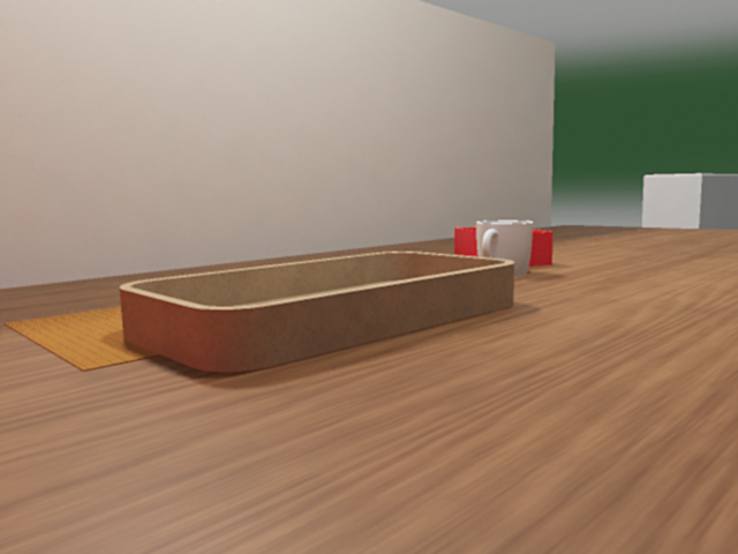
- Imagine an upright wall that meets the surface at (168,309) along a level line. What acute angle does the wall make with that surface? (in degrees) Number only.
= 0
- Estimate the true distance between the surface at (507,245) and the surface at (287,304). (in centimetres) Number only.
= 44.9
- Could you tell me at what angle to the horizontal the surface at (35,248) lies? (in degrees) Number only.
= 90
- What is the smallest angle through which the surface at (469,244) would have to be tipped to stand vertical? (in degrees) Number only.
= 0
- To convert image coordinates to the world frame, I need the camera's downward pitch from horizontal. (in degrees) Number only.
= 8
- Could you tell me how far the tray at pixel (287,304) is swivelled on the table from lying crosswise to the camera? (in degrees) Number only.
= 43
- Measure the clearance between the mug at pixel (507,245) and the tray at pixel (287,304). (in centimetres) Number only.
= 10.1
